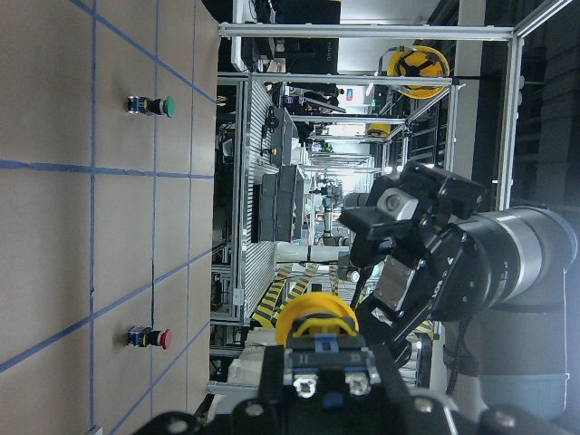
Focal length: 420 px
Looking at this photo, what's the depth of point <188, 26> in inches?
Depth: 42.3 inches.

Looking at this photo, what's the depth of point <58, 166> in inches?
Depth: 23.4 inches.

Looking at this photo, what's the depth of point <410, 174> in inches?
Depth: 12.6 inches.

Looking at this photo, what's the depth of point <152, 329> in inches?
Depth: 37.1 inches.

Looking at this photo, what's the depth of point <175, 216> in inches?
Depth: 41.4 inches.

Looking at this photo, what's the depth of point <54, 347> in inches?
Depth: 23.9 inches.

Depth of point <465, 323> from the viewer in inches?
The depth is 14.8 inches.

